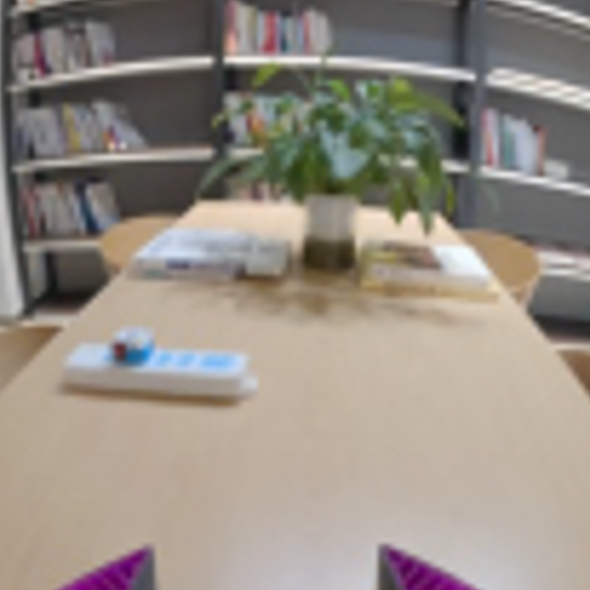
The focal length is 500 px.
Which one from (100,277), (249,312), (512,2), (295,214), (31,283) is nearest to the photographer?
(249,312)

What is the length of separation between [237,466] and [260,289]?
1.327 feet

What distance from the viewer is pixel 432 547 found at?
0.327 metres

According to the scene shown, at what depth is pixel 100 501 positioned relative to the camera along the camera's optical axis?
35.2 cm

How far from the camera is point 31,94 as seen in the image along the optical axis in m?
2.211

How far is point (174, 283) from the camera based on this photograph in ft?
2.628

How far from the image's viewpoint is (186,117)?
227.3 cm

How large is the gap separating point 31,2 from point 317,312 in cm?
224.3

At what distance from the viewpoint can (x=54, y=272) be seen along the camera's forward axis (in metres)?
2.658

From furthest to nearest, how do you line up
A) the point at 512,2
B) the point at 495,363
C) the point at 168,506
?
the point at 512,2
the point at 495,363
the point at 168,506

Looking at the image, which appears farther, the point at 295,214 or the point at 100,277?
the point at 100,277

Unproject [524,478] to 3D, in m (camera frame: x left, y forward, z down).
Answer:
(-0.209, 0.394, 0.156)

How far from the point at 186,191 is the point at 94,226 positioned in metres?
0.484

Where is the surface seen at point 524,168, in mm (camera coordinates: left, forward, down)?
(-1072, 2128, -615)

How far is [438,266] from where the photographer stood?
81.1 centimetres

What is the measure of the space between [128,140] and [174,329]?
1844mm

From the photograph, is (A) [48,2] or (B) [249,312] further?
(A) [48,2]

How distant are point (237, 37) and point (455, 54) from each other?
99.8cm

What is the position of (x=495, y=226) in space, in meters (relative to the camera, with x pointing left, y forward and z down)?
(-1.024, 2.412, -0.373)

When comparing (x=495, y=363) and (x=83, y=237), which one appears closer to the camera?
(x=495, y=363)

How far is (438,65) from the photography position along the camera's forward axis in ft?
6.937

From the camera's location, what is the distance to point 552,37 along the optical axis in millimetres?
1972

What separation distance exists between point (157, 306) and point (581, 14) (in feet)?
8.356
